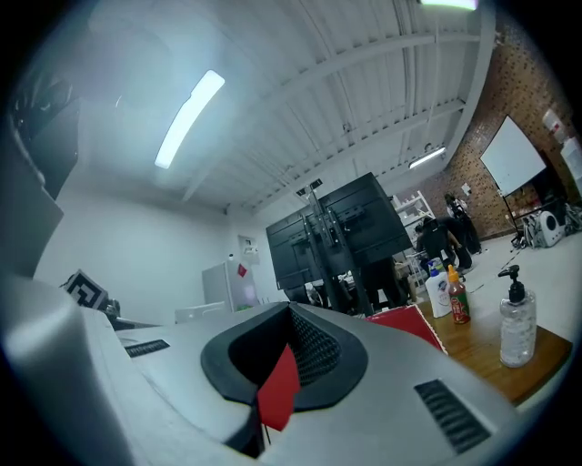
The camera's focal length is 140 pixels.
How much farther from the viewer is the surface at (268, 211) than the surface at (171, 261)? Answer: 2.14 meters
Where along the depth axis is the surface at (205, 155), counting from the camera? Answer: 1.75 meters
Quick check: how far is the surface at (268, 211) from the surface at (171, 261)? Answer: 2.63 meters
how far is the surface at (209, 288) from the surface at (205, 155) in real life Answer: 1.98 meters
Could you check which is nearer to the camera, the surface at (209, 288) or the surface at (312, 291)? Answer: the surface at (209, 288)
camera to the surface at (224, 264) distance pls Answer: 1.71 meters
